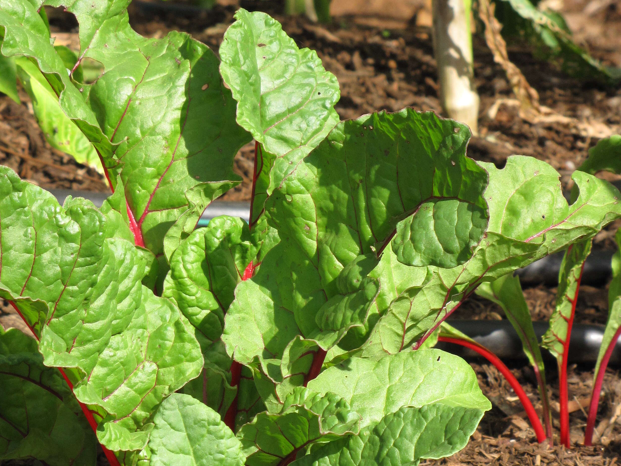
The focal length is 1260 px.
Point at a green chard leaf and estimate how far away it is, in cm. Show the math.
Location: (361, 237)
Endpoints: (237, 357), (467, 129)
Size in the image = √((467 − 237)² + (357 − 129)²) = 324 px
Real size ≈ 16.9 cm
Depth = focal length × real size / size in the image = 1260 × 16.9 / 324 = 65.7 cm
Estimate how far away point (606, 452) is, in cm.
88.4
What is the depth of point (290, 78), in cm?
68.3
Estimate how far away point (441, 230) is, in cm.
61.7
